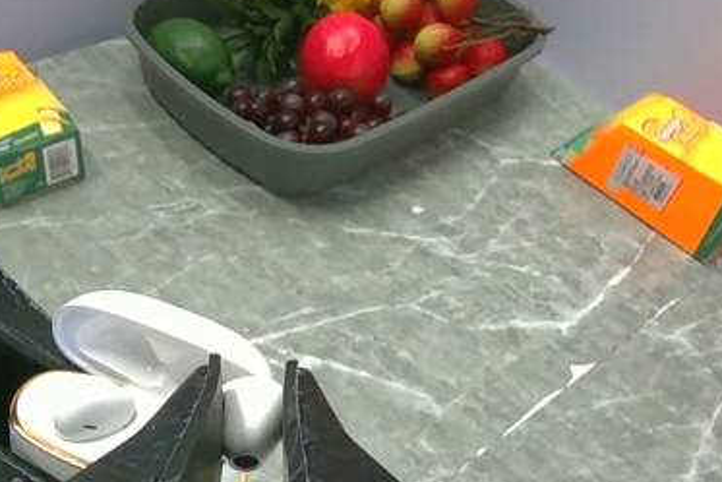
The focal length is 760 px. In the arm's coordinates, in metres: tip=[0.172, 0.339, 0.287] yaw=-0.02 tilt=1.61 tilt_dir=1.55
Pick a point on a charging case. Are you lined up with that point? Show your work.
Charging case: pixel (142, 343)
Spot straight below the gripper: (252, 386)
Error right in the image ≈ -0.024 m
Error up in the image ≈ 0.022 m
Image right, in the arm's axes = (cos(yaw), sin(yaw)) = (cos(-0.02), sin(-0.02)) = (1.000, -0.020)
Image up, in the arm's axes = (-sin(yaw), cos(yaw)) = (0.020, 1.000)
Move = error right · image right + error up · image up = -0.024 · (1.000, -0.020) + 0.022 · (0.020, 1.000) = (-0.024, 0.022) m
Goal = tip + move = (0.172, 0.339) + (-0.024, 0.022) = (0.148, 0.361) m
Distance to move = √((-0.024)² + 0.022²) = 0.033 m
Lined up (within 0.02 m)? 0.033 ≥ 0.02, so no
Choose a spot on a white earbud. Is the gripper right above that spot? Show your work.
White earbud: pixel (95, 411)
Spot straight below the gripper: (252, 386)
Error right in the image ≈ -0.033 m
Error up in the image ≈ 0.006 m, ignoring height (the point only appears below the landing spot because of the viewpoint)
Image right, in the arm's axes = (cos(yaw), sin(yaw)) = (cos(-0.02), sin(-0.02)) = (1.000, -0.020)
Image up, in the arm's axes = (-sin(yaw), cos(yaw)) = (0.020, 1.000)
Move = error right · image right + error up · image up = -0.033 · (1.000, -0.020) + 0.006 · (0.020, 1.000) = (-0.033, 0.007) m
Goal = tip + move = (0.172, 0.339) + (-0.033, 0.007) = (0.139, 0.346) m
Distance to move = √((-0.033)² + 0.007²) = 0.034 m
Lined up (within 0.02 m)? 0.034 ≥ 0.02, so no
